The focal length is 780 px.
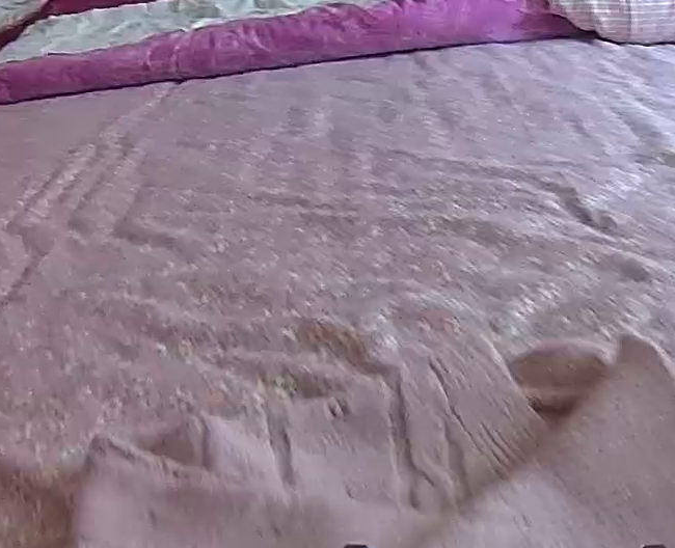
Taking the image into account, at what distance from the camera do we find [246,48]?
3.527ft

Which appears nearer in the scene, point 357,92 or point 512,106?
point 512,106

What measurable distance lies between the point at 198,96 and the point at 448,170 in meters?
0.500

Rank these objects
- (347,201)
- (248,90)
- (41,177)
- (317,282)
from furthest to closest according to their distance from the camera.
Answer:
(248,90), (41,177), (347,201), (317,282)

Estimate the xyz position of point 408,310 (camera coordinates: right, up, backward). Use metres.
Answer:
(0.036, -0.019, -0.393)

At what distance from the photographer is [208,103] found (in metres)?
0.942

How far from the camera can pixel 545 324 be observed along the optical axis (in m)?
0.374

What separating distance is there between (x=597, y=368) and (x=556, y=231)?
0.183 metres

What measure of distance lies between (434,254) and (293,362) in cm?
13.2

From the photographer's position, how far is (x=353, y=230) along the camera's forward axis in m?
0.505

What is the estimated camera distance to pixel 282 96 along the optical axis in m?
0.913

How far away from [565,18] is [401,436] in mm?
942

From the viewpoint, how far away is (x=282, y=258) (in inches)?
18.99

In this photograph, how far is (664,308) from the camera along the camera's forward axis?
0.368 metres

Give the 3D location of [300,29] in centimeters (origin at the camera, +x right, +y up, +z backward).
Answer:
(-6.3, 34.7, -106.8)

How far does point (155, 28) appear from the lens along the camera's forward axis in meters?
1.320

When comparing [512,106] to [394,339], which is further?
[512,106]

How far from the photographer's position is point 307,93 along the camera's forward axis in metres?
0.904

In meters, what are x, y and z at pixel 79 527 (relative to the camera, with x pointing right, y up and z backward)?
(-0.094, -0.085, -0.253)

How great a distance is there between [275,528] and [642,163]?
1.570 feet

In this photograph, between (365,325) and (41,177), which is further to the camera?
(41,177)

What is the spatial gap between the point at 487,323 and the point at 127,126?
2.118 feet

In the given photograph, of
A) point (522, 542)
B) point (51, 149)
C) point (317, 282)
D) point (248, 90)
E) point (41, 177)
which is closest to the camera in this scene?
point (522, 542)
